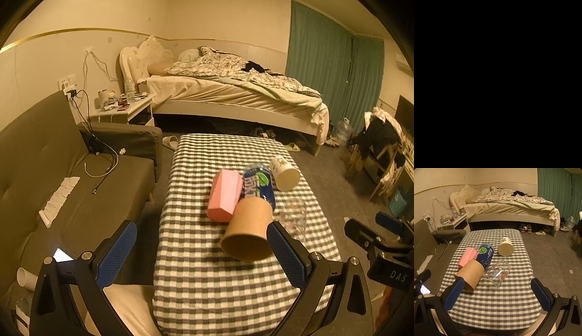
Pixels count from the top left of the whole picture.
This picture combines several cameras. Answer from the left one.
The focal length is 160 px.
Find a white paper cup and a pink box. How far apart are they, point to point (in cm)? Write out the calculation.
White paper cup: at (284, 173), depth ≈ 34.6 cm
Pink box: at (225, 198), depth ≈ 29.0 cm
Difference across the image ≈ 16.4 cm
Depth difference = 34.6 - 29.0 = 5.6 cm
Distance = √(difference across the image² + depth difference²) = √(16.4² + 5.6²) = 17.3 cm
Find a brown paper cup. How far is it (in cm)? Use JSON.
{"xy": [249, 230], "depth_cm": 20.9}
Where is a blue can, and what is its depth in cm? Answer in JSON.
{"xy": [259, 185], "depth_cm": 29.8}
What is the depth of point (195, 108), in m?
1.344
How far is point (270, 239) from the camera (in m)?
0.099
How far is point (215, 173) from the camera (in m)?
0.416
